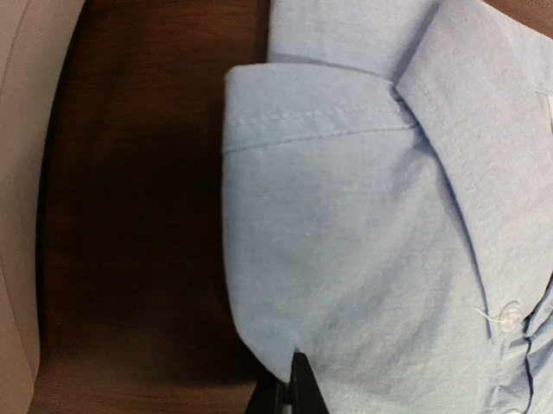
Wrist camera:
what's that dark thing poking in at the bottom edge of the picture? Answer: it looks like the tip of the black gripper.
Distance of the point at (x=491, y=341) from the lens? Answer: ~9.7 centimetres
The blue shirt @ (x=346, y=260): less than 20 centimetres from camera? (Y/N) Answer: Y
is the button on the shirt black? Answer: no, the button is a pale, whitish colour.
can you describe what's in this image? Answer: a light blue collared shirt lies on a dark brown wooden surface, with a black gripper tip at the bottom and something beige along the left edge.
